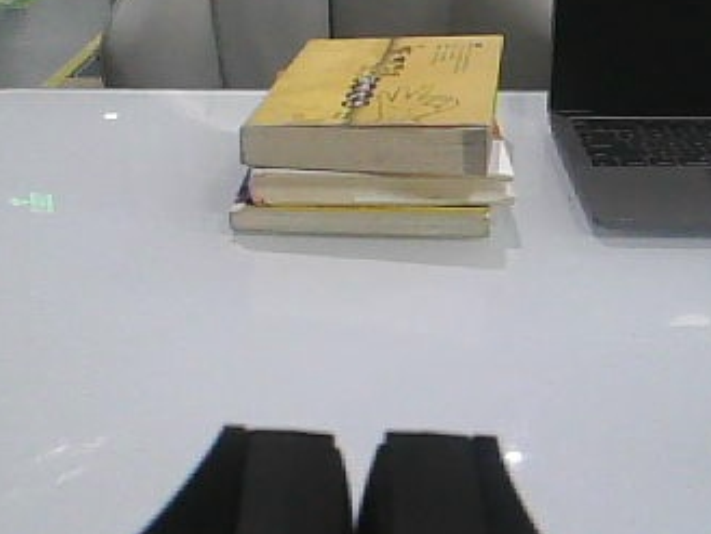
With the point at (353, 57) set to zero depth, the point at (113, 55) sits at 289 millimetres.
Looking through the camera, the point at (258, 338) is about 515 millimetres away.
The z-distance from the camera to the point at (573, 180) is 686 millimetres.
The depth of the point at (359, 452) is 430 millimetres.
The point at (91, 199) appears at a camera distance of 677 millimetres.
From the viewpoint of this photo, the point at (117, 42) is 1029 millimetres away.
